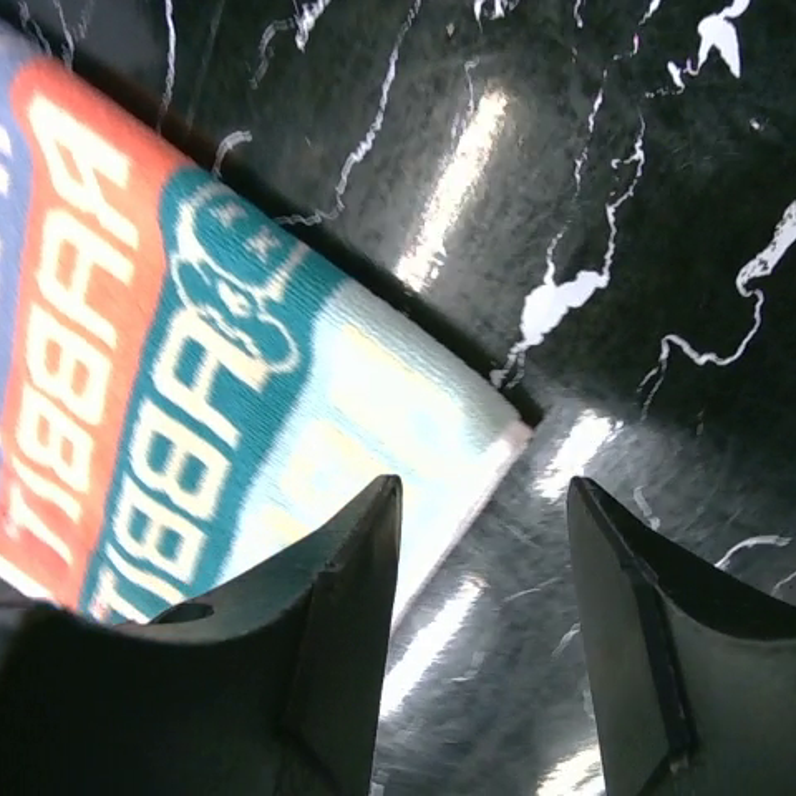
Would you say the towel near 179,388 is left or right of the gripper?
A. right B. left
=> B
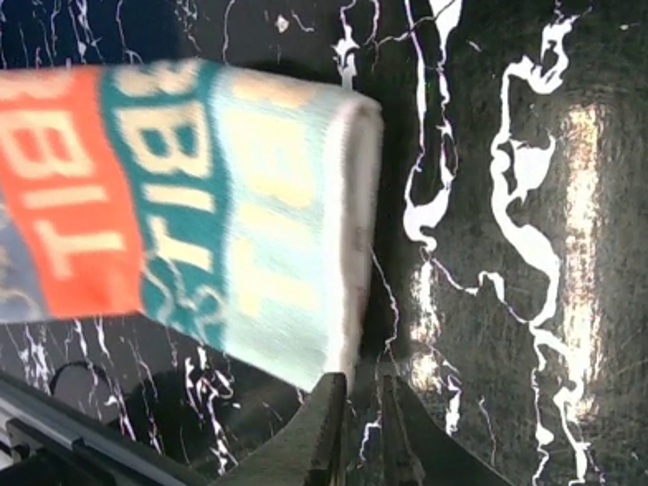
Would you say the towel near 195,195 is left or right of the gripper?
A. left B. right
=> A
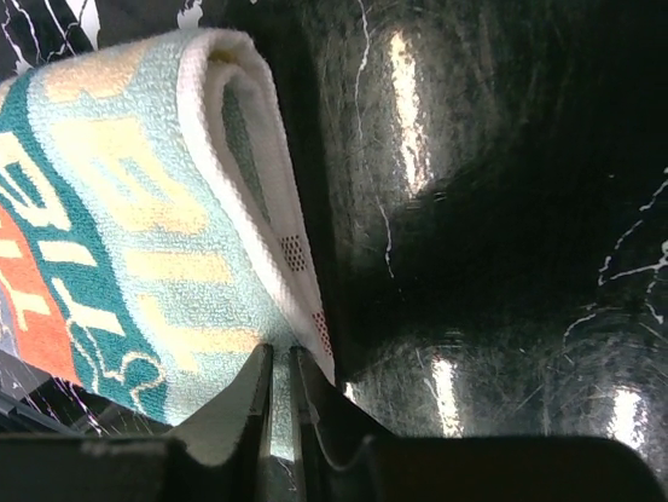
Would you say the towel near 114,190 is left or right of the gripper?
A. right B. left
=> B
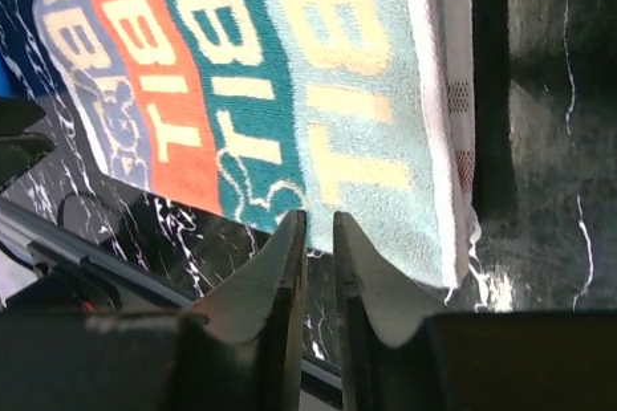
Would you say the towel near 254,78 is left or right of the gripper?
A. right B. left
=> B
